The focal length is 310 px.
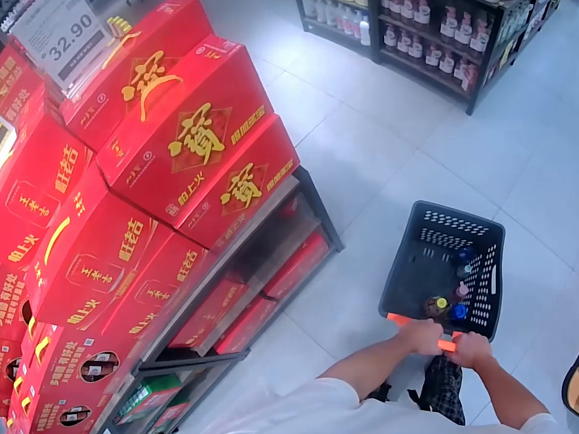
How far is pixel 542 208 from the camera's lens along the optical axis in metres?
1.37

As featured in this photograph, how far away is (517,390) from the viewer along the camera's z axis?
0.37 m

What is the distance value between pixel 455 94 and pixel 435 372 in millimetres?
1787

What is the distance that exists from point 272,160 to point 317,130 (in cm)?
130.8

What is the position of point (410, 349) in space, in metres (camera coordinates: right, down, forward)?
(0.235, 0.269, 0.541)

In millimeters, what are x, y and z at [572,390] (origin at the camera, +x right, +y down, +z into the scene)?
(1359, 906, 841)

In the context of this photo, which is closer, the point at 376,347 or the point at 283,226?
the point at 376,347

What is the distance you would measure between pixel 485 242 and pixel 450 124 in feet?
3.23

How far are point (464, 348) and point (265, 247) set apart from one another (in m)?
0.65

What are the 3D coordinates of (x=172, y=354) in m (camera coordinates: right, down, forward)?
(-0.446, 0.483, 0.973)

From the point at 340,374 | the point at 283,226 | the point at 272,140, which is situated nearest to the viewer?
the point at 340,374

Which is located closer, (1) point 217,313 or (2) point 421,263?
(1) point 217,313

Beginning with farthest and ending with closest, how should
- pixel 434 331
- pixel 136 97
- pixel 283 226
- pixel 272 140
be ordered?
pixel 283 226
pixel 272 140
pixel 434 331
pixel 136 97

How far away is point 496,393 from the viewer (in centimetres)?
40.1

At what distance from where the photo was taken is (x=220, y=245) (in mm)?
788

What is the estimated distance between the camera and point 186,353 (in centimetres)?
107.3

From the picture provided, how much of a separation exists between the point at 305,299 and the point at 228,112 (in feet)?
3.85

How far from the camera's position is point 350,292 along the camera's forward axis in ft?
4.74

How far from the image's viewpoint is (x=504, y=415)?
13.67 inches

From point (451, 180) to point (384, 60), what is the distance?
1023mm

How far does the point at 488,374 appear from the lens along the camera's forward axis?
0.46 m

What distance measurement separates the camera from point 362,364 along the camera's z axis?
44.5 cm

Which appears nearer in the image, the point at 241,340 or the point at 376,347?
the point at 376,347
